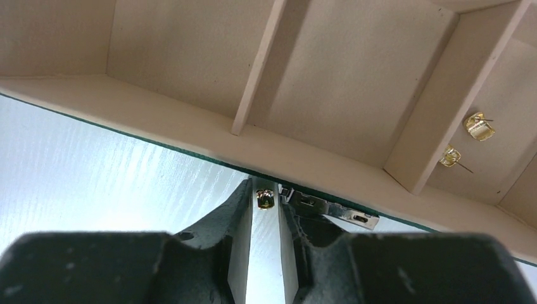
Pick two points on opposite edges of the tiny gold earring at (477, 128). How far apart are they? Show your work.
Physical size ≈ 1.0 cm
Edges: (471, 135), (486, 120)
Size in pixels = √((486 - 471)² + (135 - 120)²) = 21 px
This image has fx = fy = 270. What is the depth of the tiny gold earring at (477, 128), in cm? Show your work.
Depth = focal length × physical size / size in pixels = 270 × 1.0 / 21 = 12.9 cm
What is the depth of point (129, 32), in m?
0.13
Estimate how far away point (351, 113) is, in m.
0.14
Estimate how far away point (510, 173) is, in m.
0.15
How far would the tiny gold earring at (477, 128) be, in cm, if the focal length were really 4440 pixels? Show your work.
Depth = focal length × physical size / size in pixels = 4440 × 1.0 / 21 = 211.4 cm
